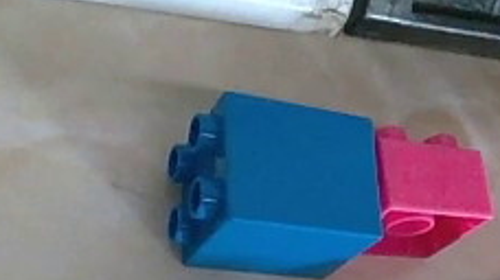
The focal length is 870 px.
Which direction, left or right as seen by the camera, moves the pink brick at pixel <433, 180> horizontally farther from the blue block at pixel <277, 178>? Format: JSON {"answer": "right"}
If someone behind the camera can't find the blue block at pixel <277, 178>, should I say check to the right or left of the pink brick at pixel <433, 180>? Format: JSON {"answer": "left"}
